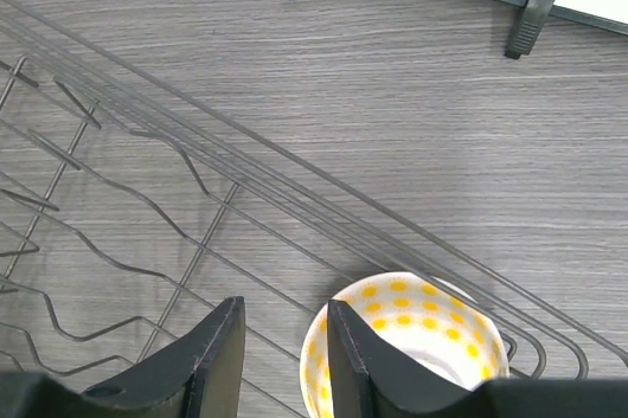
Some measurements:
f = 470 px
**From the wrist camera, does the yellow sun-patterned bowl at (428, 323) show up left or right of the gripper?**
Right.

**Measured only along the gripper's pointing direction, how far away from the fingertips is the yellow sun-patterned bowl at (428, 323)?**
62 mm.

